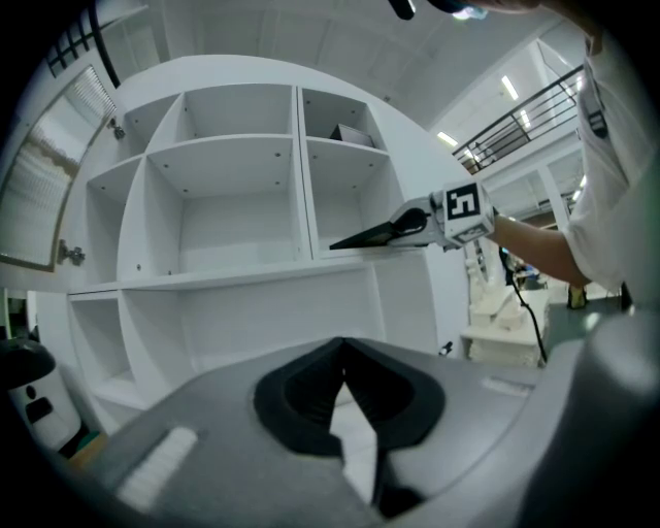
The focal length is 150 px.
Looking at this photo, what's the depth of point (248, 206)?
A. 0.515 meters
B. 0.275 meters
A
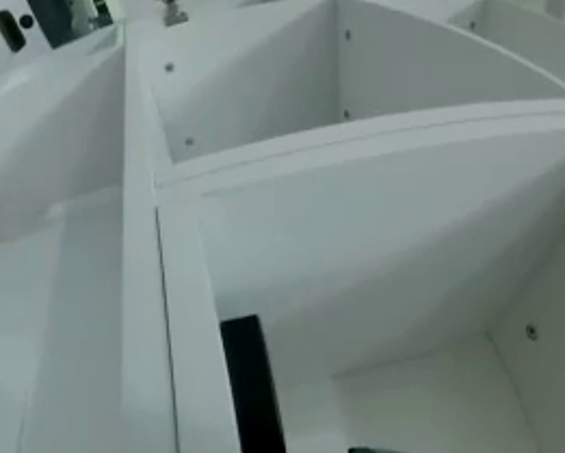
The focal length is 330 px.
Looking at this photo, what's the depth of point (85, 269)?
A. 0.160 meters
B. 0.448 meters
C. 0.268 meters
B
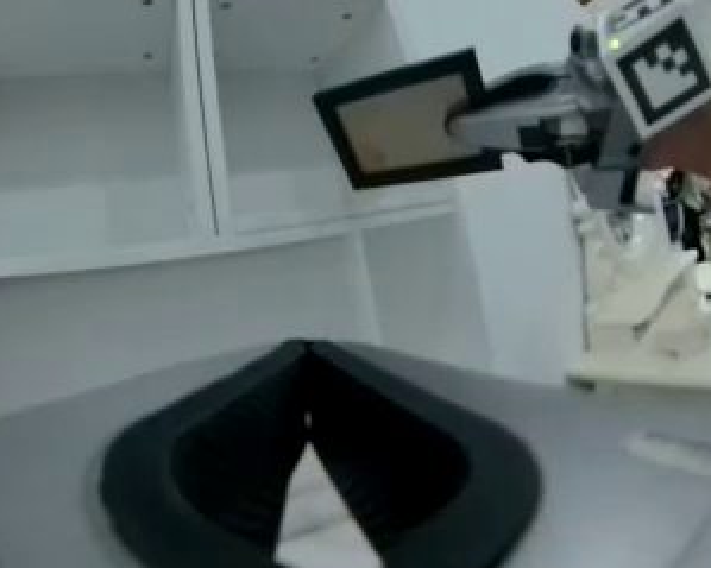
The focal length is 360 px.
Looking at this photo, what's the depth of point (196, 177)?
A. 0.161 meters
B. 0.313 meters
B
